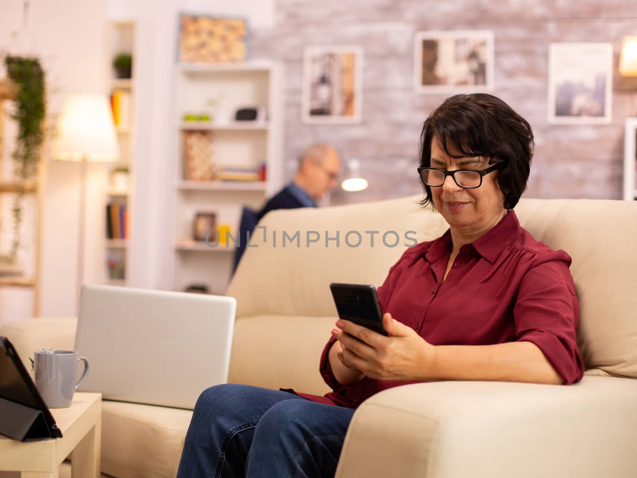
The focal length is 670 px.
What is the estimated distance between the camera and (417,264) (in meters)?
1.45

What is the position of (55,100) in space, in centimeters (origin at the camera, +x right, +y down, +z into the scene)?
(-180, -95, 452)

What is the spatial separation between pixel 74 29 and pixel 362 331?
13.5 feet

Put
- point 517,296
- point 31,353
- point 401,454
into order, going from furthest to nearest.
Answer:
point 31,353 → point 517,296 → point 401,454

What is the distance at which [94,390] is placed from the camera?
175cm

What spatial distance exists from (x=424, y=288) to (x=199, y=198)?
340 cm

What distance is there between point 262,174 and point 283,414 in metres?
3.32

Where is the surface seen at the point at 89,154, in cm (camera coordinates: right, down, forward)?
(-139, -51, 404)

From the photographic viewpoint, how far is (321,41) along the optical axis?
444 cm

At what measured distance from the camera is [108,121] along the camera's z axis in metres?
4.05

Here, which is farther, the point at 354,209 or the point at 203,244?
the point at 203,244

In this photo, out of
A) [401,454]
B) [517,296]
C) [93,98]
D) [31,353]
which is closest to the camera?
[401,454]

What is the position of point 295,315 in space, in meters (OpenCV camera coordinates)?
(-0.07, 0.23, 2.04)

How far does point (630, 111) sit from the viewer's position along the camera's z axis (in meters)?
4.05

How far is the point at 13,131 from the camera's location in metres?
4.33

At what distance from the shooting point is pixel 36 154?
3877 millimetres

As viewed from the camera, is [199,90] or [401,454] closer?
[401,454]

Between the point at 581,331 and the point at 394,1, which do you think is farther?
the point at 394,1

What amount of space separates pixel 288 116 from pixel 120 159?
117 cm

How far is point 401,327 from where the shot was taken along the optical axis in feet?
3.67

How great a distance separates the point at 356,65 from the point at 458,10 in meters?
0.72

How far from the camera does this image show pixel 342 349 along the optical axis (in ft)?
4.14

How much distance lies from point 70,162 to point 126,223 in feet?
1.97
